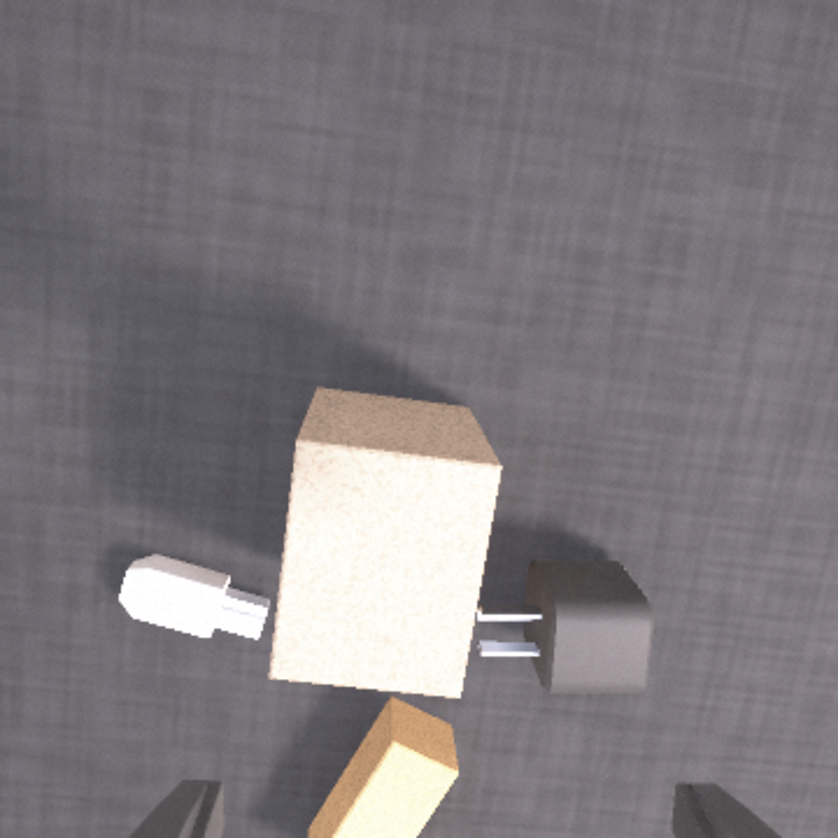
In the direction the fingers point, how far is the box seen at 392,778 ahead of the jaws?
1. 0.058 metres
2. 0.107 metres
2. 0.107 metres
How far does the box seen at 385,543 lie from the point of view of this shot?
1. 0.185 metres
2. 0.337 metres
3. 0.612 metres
1. 0.185 metres
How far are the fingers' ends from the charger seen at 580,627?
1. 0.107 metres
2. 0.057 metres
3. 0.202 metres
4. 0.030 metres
1. 0.107 metres
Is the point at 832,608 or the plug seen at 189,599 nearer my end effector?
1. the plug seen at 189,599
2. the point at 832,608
1. the plug seen at 189,599
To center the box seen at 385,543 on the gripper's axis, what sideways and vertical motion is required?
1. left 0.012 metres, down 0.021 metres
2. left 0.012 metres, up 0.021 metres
2. left 0.012 metres, up 0.021 metres
